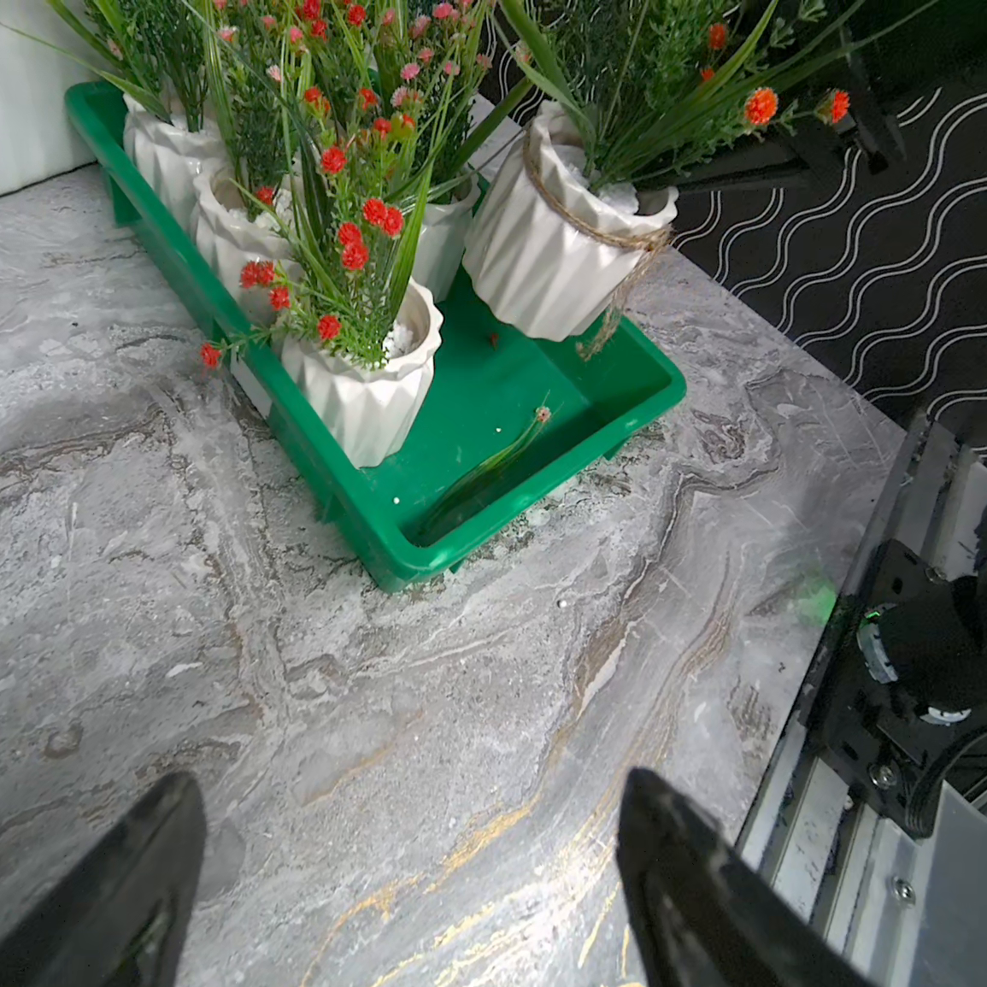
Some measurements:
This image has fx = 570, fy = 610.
**Picture-wise, does getting the orange-flowered potted gypsophila at (663,79) to the pot at (543,272) require moving it down or up? Return JSON.**
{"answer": "down"}

**Is the orange-flowered potted gypsophila at (663,79) right or left of the gripper's fingertips from this viewpoint? Return JSON.**
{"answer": "right"}

**Need to move the gripper toward the pot at (543,272) — which way sideways should it go? Return JSON.**
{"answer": "right"}

